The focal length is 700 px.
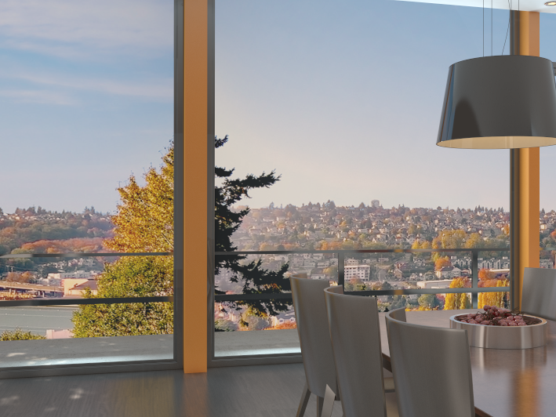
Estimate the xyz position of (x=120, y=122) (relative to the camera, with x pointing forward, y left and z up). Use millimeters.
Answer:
(5760, 1277, 698)

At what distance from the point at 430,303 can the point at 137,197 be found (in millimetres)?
2745

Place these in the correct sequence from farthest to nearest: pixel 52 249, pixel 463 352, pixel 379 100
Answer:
1. pixel 379 100
2. pixel 52 249
3. pixel 463 352

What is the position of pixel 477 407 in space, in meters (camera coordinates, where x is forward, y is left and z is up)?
(2.02, -0.59, -0.59)

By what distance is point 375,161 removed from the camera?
243 inches

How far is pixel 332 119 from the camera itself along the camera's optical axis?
20.0 ft

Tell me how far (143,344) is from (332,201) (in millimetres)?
1991

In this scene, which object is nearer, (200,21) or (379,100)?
(200,21)

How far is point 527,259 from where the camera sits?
6257 mm

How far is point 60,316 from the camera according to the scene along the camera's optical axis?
5.67 m

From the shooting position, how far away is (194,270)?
18.6 ft

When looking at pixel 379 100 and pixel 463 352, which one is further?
pixel 379 100

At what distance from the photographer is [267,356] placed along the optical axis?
5965 millimetres

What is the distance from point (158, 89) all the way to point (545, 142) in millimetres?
3523

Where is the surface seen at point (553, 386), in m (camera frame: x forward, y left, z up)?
(2.24, -0.91, -0.59)

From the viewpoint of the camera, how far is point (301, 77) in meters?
6.05

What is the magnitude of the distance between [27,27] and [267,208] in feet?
7.81

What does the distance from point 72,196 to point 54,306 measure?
2.90 ft

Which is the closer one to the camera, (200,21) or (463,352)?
(463,352)

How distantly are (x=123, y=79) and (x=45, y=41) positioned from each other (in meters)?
0.65

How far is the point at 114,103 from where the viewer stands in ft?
18.9

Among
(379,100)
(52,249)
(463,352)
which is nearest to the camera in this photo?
(463,352)

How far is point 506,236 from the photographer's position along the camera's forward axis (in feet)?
21.0
